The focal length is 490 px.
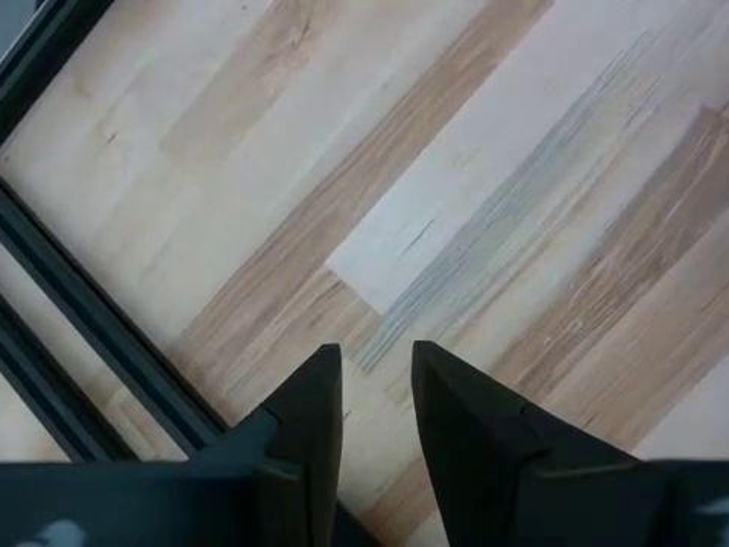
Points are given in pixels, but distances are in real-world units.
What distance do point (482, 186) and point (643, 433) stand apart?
145mm

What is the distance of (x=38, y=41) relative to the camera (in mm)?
299

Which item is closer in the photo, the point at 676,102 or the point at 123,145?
the point at 676,102

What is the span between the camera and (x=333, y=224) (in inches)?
10.94

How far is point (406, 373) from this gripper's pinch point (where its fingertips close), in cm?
15.9

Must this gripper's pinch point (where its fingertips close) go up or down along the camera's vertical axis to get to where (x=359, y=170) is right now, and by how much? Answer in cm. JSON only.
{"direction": "up", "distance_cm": 7.8}

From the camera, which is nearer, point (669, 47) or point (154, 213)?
point (669, 47)

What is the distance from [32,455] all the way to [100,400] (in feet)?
0.202

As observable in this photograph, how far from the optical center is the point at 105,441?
10.71 inches

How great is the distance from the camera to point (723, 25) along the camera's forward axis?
0.256m

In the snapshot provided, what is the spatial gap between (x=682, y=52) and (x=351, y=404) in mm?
247

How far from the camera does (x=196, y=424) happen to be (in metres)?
0.260

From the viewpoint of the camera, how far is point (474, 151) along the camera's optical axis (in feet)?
0.885

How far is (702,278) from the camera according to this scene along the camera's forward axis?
24.7 cm

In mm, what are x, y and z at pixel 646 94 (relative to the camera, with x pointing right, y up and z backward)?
(142, 90, -259)

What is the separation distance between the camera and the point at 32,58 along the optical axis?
0.299 meters

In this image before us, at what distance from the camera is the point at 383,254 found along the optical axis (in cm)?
27.2

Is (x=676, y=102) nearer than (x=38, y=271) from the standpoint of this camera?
Yes

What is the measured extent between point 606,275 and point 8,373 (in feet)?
1.118

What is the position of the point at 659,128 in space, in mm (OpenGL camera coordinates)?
(147, 73, -256)

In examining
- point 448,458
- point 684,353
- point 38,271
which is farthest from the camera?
point 38,271

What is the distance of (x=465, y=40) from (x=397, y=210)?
10.1cm

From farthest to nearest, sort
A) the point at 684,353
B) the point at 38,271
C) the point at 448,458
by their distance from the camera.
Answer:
the point at 38,271 > the point at 684,353 > the point at 448,458

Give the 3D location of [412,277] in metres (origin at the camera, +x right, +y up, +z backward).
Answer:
(0.025, -0.002, -0.269)

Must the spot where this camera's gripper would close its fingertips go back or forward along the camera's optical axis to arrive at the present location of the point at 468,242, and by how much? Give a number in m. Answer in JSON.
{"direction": "forward", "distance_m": 0.156}

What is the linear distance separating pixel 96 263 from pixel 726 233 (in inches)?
13.68

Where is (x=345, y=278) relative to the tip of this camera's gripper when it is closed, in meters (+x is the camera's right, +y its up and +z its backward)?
(-0.013, 0.017, -0.164)
